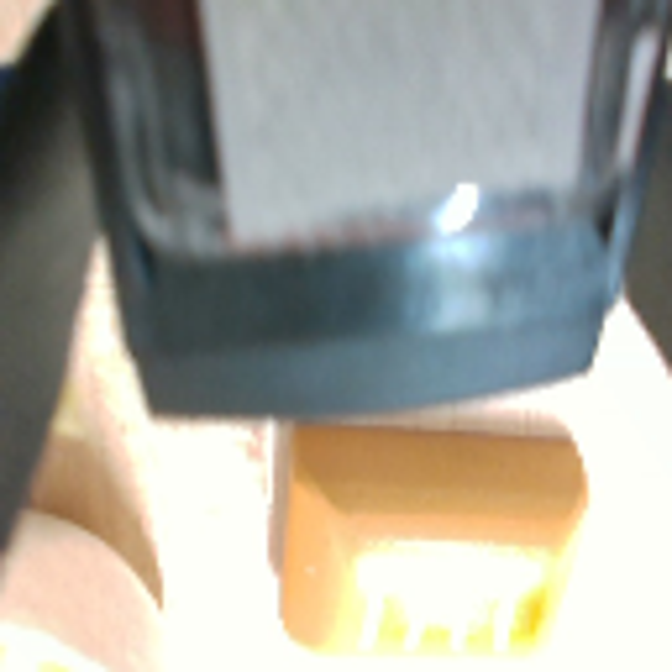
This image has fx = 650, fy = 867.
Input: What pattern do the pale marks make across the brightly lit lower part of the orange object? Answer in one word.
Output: Stripes
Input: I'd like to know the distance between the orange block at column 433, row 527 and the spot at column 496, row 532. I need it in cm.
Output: Somewhere around 2 cm.
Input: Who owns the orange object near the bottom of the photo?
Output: Can't tell from the photo
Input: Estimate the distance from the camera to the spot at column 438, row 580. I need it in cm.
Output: I'd estimate 18 cm.
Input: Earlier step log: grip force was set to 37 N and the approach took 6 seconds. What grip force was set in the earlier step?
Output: The grip force was set to 37 N.
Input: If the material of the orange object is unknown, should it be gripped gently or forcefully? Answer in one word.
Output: Gently
